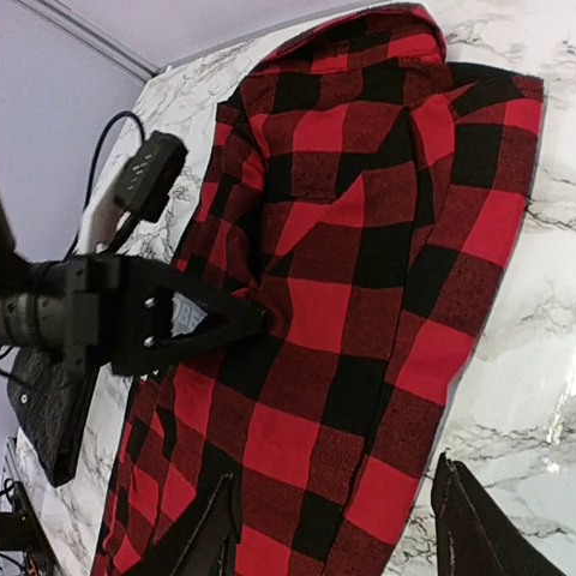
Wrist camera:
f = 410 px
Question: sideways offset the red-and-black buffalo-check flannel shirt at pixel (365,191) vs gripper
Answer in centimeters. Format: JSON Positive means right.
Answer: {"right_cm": 2.5}

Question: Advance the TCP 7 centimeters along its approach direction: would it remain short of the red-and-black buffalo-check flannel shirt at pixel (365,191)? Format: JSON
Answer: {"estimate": true}

